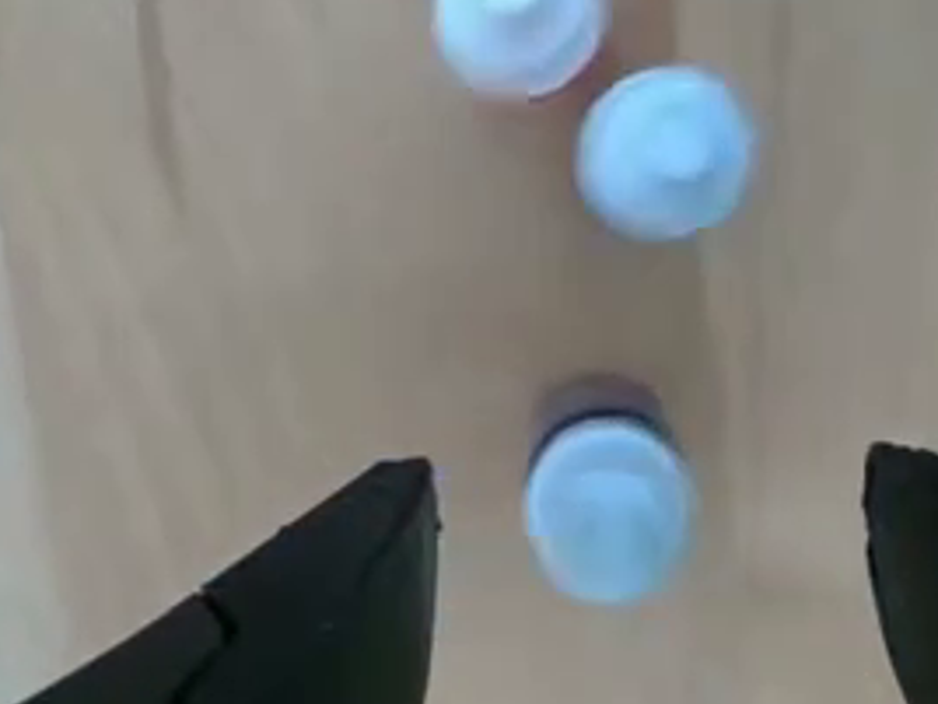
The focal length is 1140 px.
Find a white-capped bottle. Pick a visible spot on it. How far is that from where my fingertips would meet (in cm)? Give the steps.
Where the fingertips would meet: pixel (642, 481), depth ≈ 11.0 cm
White-capped bottle: pixel (607, 502), depth ≈ 11.2 cm
Forward = object depth − fingertip depth = 11.2 − 11.0 = 0.2 cm
Right of the fingertips ≈ -0.3 cm
Down from the fingertips ≈ 0.3 cm
Distance = √(forward² + right² + down²) = √(0.2² + (-0.3)² + 0.3²) = 0.5 cm
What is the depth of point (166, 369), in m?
0.154
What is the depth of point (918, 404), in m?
0.151
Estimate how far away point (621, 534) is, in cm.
11.0
